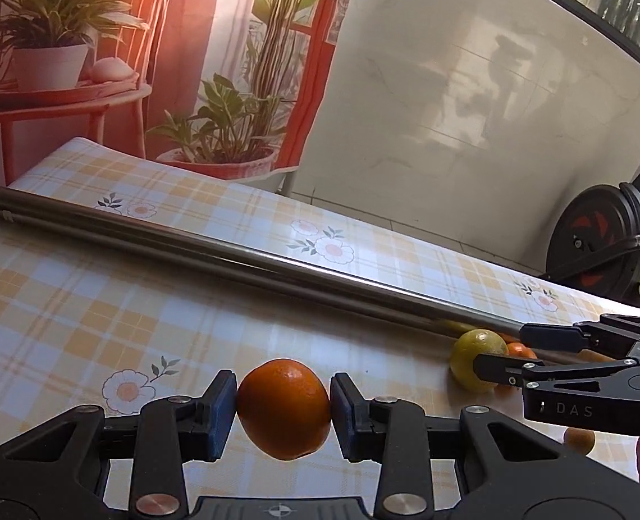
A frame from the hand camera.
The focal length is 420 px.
The spot at pixel [144, 366] is how far from the camera (centimeters)? Leave out the unit.
Answer: 23.5
What's the distance from my viewpoint to the spot at pixel [347, 81] (centimeters)? Leave out the unit.
Answer: 125.7
Work out whether the spot at pixel [362, 16] or the spot at pixel [457, 245] is the more distant one.
Answer: spot at pixel [457, 245]
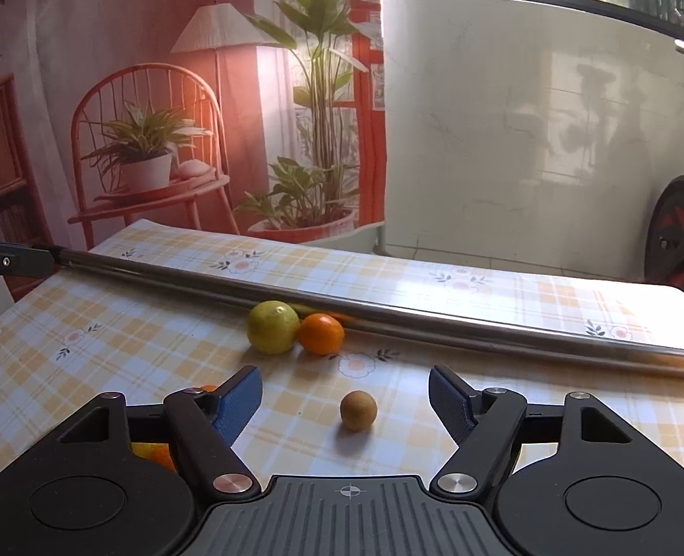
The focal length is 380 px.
The spot at pixel [506, 354] is how far from the camera (centimeters)? Leave out the unit.
Answer: 30.7
What's the distance from my viewpoint to the spot at pixel [540, 41] (centimeters)? Leave out the unit.
Answer: 96.8
Work out whether the spot at pixel [513, 222] or the spot at pixel [270, 386] is the more distant one.
Answer: spot at pixel [513, 222]
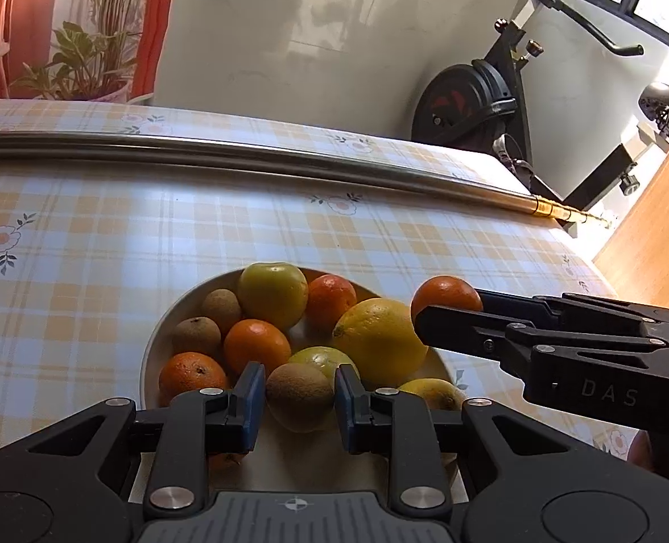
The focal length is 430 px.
The spot at pixel [453, 36] is how far from the camera (centimeters)? Leave out the unit.
Answer: 147.9
What's the distance from my viewpoint to the spot at pixel [442, 116] (centimeters)? Leave out the unit.
Answer: 142.7
Work out whether the spot at pixel [351, 402] or the spot at pixel [515, 219] is the more distant one.
Answer: spot at pixel [515, 219]
